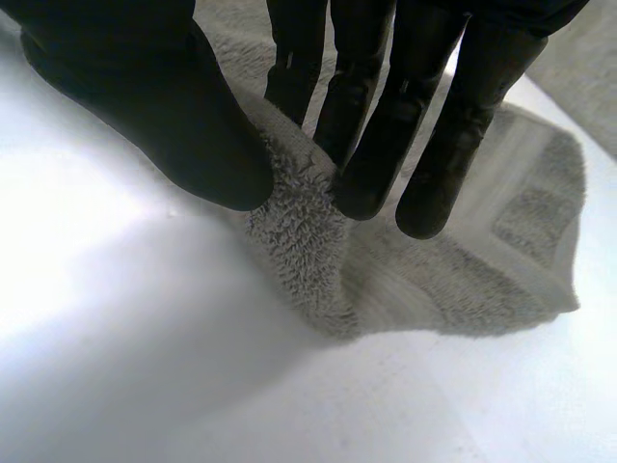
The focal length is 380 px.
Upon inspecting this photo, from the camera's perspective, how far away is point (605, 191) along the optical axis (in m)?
0.48

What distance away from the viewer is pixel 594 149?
52.9 centimetres

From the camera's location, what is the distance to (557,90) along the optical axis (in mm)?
567

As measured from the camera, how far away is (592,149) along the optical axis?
1.734ft

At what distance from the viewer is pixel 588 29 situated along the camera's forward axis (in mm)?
524

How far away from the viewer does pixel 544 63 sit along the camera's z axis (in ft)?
1.88

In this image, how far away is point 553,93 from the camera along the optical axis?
572mm

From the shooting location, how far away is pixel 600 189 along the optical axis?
0.47 meters
